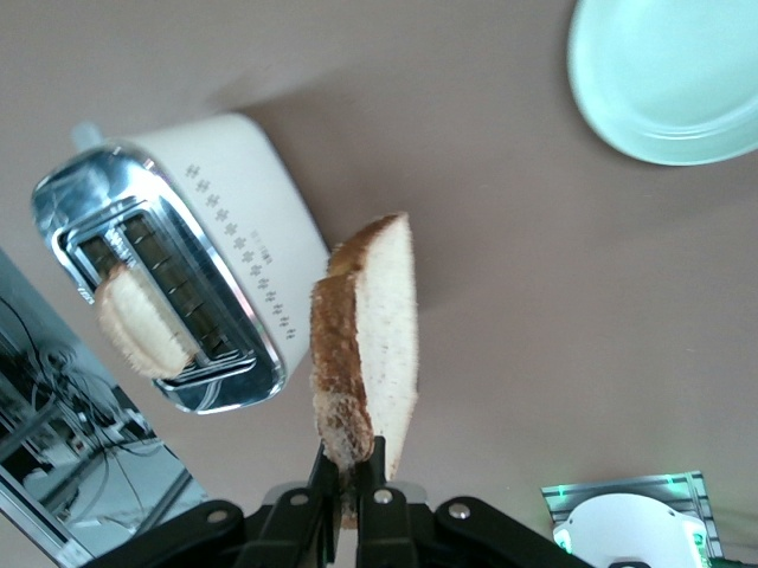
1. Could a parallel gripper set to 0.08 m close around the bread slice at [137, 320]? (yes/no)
yes
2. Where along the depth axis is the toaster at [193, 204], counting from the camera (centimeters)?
roughly 35 cm
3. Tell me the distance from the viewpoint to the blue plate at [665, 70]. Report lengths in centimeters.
roughly 37 cm
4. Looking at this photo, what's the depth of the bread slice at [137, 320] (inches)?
roughly 15 in
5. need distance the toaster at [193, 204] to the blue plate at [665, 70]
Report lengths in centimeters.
roughly 39 cm
